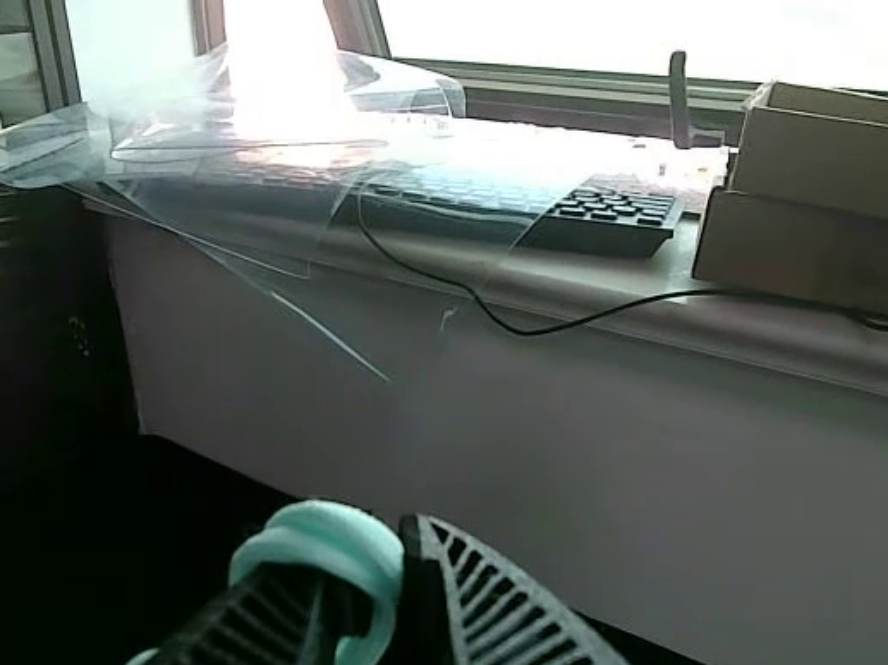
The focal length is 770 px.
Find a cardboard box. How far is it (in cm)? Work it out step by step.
Location: (763, 244)
Edges: (833, 303), (849, 214)
Size in the image = √((849 - 833)² + (303 - 214)²) = 90 px
Real size ≈ 4.5 cm
Depth = focal length · real size / size in the image = 770 · 4.5 / 90 = 38.5 cm
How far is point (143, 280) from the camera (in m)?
0.633
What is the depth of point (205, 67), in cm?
64.3
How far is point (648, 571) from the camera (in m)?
0.494
